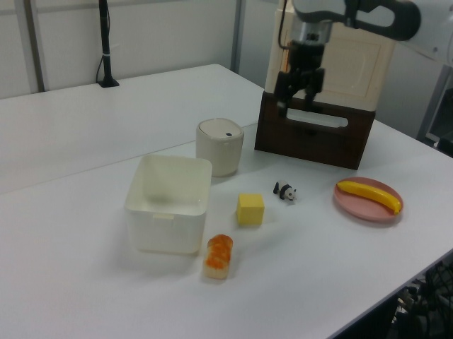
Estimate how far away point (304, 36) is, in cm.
91.0
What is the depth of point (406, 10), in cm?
65.9
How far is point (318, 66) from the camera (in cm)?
95.0
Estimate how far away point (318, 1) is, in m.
0.756
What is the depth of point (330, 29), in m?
0.916
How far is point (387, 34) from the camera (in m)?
0.688
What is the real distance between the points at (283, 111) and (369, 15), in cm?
32.5
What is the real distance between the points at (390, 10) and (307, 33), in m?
0.250
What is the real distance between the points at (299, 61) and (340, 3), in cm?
21.7
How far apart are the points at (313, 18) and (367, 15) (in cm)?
11.2
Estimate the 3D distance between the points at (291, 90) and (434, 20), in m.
0.361
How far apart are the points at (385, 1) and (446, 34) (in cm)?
10.6
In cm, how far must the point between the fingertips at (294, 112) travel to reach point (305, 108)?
4.3
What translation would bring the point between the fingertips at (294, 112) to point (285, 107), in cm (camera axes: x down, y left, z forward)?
-0.5, 2.8, -4.7
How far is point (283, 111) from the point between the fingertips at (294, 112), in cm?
5.5
